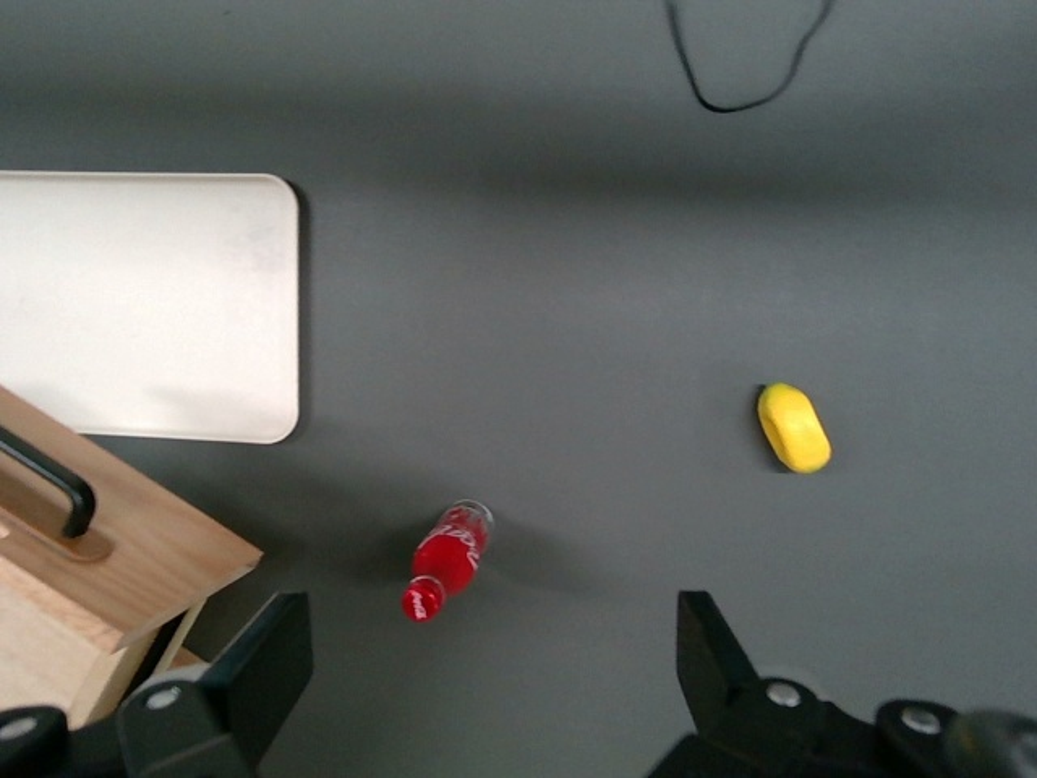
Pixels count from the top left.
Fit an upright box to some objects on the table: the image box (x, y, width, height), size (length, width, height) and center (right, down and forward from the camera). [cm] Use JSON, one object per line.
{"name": "red soda bottle", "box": [402, 499, 91, 123], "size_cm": [5.1, 4.1, 18.9], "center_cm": [-5.5, 13.7, 54.5]}
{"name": "yellow computer mouse", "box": [757, 383, 74, 90], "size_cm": [8.3, 4.3, 5.3], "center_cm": [25.0, 3.5, 57.5]}

